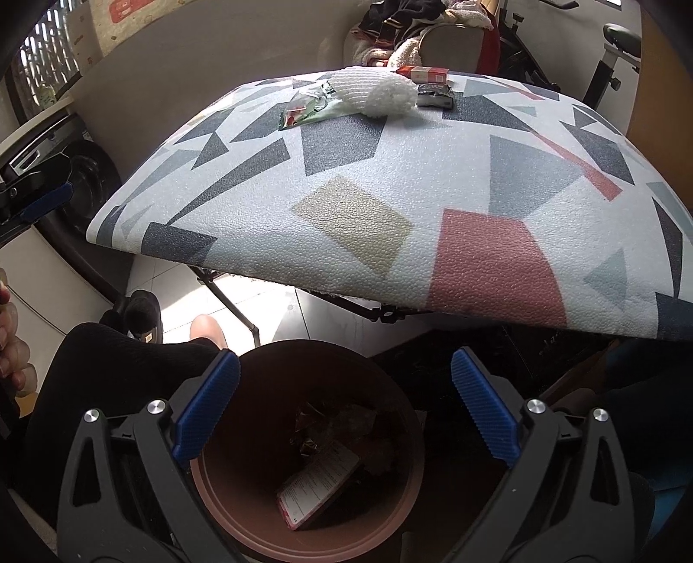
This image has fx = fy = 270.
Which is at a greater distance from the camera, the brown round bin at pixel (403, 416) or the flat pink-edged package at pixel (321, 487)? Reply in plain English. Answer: Of the brown round bin at pixel (403, 416) and the flat pink-edged package at pixel (321, 487), the one with the larger depth is the flat pink-edged package.
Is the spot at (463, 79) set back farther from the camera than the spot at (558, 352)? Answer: no
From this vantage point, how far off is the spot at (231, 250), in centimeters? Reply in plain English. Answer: Relative to the camera, the spot at (231, 250) sits at a depth of 17.6 cm.
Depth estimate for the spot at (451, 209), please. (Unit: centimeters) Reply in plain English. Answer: From the lens, the spot at (451, 209) is about 15.9 cm away.
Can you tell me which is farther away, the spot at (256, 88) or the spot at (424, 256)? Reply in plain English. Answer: Of the spot at (256, 88) and the spot at (424, 256), the more remote from the camera is the spot at (256, 88).
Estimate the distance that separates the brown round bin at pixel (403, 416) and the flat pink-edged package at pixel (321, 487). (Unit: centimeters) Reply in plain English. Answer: As the crow flies, the brown round bin at pixel (403, 416) to the flat pink-edged package at pixel (321, 487) is 19.1 cm.
